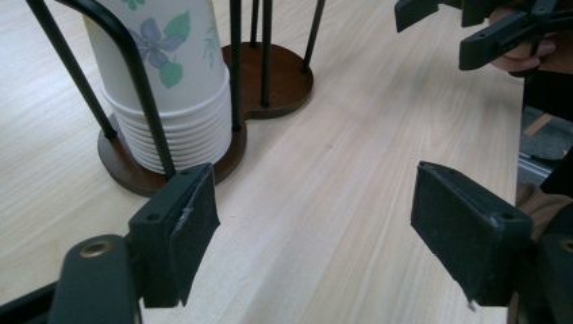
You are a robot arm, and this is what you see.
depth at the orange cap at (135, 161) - not in view
